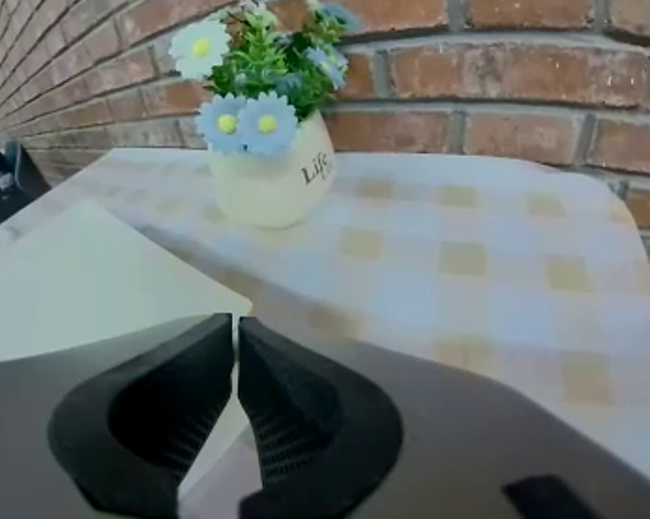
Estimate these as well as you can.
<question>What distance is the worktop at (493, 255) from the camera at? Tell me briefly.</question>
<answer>Close to 196mm.</answer>
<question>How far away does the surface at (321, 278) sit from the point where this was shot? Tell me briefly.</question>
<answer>I'd estimate 209mm.</answer>
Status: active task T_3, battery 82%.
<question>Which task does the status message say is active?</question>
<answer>The active task is T_3.</answer>
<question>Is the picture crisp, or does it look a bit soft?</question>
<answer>A bit soft and slightly blurry.</answer>
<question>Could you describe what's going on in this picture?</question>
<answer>A black two-fingered gripper is held over a table with a checked covering, with its fingertips close together. Beyond it stands a small pot of artificial-looking flowers in front of a wall, and a pale flat item lies at the left.</answer>
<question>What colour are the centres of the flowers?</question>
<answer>Yellow.</answer>
